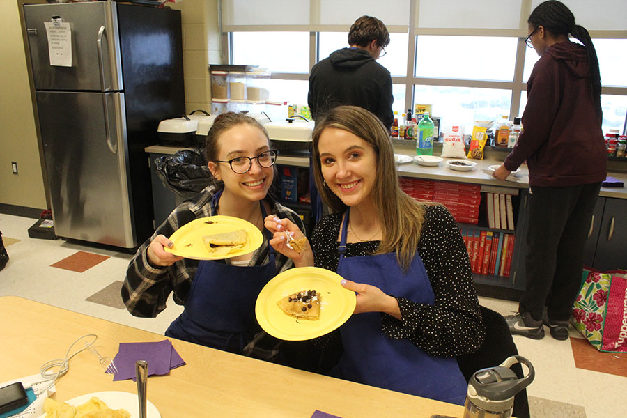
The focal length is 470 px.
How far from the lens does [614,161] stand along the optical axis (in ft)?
10.0

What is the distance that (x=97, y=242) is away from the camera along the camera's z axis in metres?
3.68

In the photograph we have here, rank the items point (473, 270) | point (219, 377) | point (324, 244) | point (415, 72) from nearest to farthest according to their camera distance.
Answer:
point (219, 377) → point (324, 244) → point (473, 270) → point (415, 72)

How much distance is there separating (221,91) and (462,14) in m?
1.95

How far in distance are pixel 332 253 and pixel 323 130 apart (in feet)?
1.22

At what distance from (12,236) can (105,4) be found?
2146 mm

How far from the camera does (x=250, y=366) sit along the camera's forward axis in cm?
115

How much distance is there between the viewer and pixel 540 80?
232 centimetres

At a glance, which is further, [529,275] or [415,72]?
[415,72]

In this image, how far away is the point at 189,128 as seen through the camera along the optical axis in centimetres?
356

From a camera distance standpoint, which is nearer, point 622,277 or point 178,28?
point 622,277

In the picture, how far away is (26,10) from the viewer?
3.37 meters

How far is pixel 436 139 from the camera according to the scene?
3.54m

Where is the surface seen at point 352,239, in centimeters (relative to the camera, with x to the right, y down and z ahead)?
(12, 9, 142)

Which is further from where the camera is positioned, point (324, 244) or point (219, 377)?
point (324, 244)

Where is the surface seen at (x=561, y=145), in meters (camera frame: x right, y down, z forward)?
(1.26, -0.32, 2.36)

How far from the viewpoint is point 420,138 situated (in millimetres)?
3330

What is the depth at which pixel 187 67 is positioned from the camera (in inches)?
154

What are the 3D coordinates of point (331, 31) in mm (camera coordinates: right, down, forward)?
(140, -1402, 3680)

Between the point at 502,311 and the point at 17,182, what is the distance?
4287mm

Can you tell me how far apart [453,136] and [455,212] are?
0.64m

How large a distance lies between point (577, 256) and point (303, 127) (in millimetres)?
1833

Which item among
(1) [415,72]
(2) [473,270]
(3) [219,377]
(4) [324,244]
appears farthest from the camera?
(1) [415,72]
